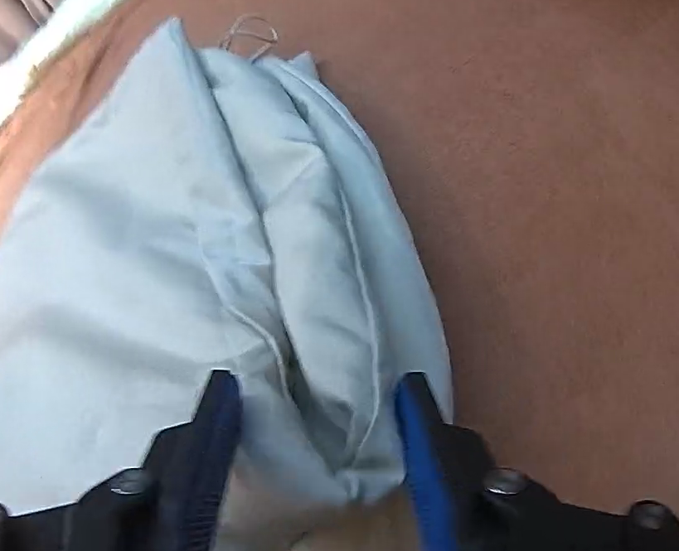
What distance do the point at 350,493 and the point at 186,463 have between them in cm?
4.2

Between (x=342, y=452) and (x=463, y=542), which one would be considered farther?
(x=342, y=452)

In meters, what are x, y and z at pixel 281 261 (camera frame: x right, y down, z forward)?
(-0.015, -0.004, 0.130)

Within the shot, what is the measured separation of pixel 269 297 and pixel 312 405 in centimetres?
2.9

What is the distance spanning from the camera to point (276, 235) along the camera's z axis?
0.134 meters

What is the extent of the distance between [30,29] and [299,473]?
5.547ft

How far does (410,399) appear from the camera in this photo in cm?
10.8

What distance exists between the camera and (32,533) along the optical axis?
6.8cm

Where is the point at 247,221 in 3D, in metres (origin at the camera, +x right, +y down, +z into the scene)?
(-0.025, -0.015, 0.138)

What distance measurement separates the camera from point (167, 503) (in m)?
0.075

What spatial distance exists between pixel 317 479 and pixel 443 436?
0.032 metres

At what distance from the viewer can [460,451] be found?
9.1cm

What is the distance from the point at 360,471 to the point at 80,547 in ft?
0.217

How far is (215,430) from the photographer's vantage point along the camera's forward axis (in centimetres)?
9.5

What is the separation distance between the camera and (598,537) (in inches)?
2.73

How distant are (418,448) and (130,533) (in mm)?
56

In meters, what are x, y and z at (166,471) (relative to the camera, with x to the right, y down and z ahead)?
(-0.030, 0.035, 0.082)

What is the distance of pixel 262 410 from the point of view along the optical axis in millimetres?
113

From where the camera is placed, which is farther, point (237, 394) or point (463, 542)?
point (237, 394)

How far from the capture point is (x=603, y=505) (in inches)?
4.88

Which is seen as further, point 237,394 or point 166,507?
point 237,394
